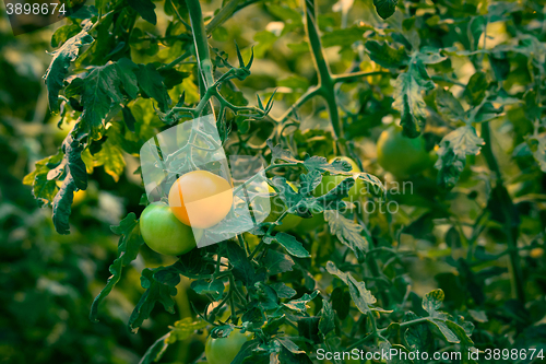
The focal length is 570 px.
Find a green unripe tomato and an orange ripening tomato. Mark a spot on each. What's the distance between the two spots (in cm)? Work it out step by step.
Green unripe tomato: at (166, 231), depth ≈ 54.7 cm
Orange ripening tomato: at (201, 199), depth ≈ 52.2 cm
Offset across the image ≈ 4.8 cm
Depth offset = 54.7 − 52.2 = 2.5 cm
Straight-line distance = √(offset across the image² + depth offset²) = √(4.8² + 2.5²) = 5.4 cm
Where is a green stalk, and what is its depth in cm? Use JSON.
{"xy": [506, 213], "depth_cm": 85.5}
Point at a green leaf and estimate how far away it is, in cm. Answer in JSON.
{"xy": [122, 258], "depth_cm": 57.3}
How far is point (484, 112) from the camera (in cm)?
72.1
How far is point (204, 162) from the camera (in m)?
0.556
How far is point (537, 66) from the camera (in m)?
0.733
